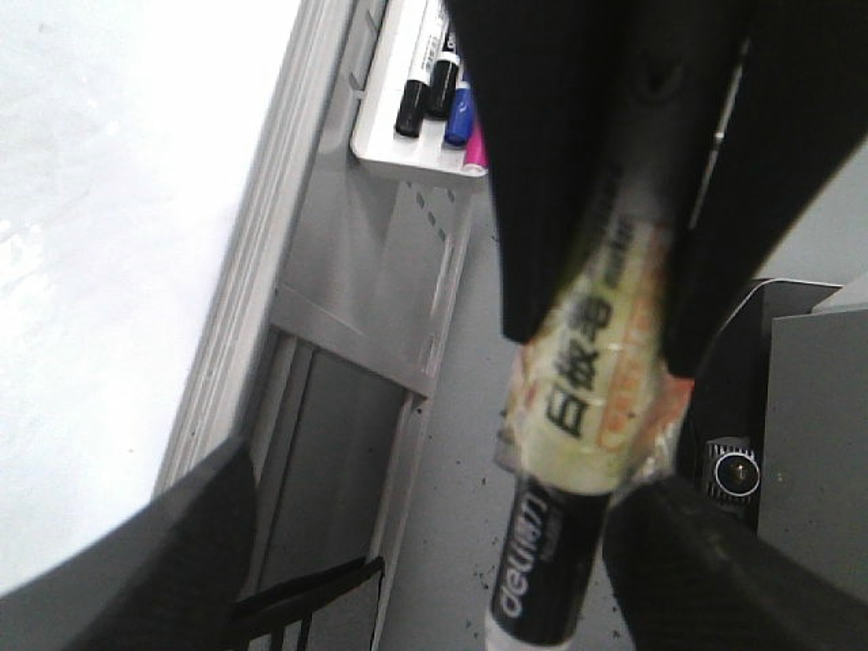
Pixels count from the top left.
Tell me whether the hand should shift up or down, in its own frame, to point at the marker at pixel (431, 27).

Up.

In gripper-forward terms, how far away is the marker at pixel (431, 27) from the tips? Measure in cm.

34.2 centimeters.

